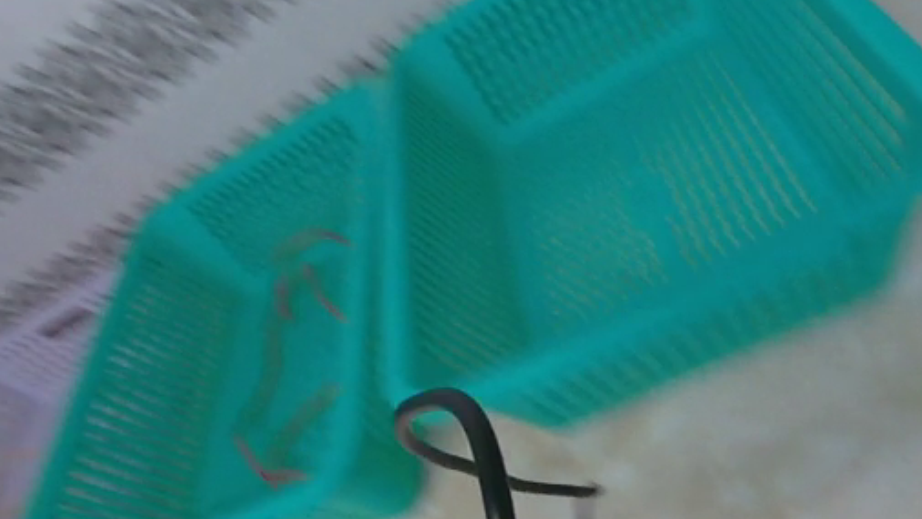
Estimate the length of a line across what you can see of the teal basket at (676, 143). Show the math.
True size: about 26.1 cm
Opposite edges: (386, 323), (880, 11)
Apparent size = sqrt((880 - 386)^2 + (323 - 11)^2) = 584 px
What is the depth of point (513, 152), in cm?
56.2
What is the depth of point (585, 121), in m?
0.540
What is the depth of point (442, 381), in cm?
34.7
